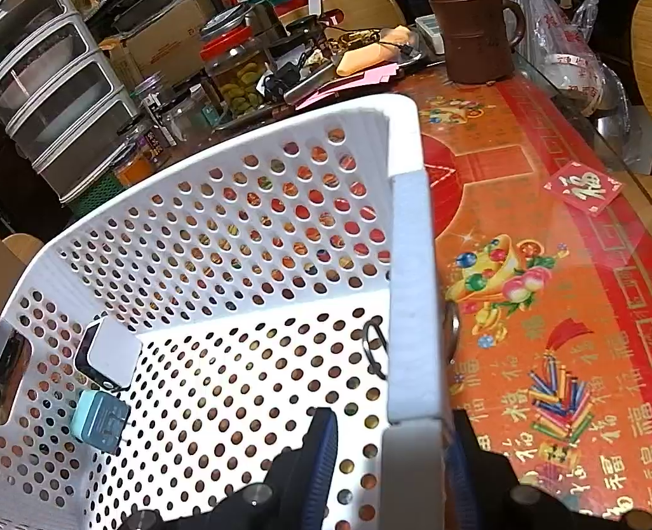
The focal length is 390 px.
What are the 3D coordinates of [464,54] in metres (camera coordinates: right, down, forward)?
(0.153, -0.261, 0.401)

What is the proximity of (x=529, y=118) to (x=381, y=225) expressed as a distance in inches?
9.85

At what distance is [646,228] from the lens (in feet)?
0.649

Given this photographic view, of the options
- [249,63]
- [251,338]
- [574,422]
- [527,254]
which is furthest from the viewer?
[249,63]

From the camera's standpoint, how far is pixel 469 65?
1.339 feet

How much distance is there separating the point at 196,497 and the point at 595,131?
431mm

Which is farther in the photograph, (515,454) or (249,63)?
(249,63)

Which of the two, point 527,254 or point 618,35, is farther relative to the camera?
point 618,35

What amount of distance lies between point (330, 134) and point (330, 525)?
0.594 feet

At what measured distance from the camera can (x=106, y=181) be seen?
65.8 cm

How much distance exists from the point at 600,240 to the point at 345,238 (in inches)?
6.54

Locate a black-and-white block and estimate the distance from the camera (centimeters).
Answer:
[108, 352], 27.1 centimeters

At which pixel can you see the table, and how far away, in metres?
[584,288], 0.191 metres

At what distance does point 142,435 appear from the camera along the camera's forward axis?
0.243 metres

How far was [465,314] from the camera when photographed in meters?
0.214

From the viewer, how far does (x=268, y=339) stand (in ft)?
0.809

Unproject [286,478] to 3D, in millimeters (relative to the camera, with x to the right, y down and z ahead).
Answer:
(-11, 49, 80)

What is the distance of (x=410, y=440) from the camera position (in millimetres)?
57

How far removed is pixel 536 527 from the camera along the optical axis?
0.169 ft
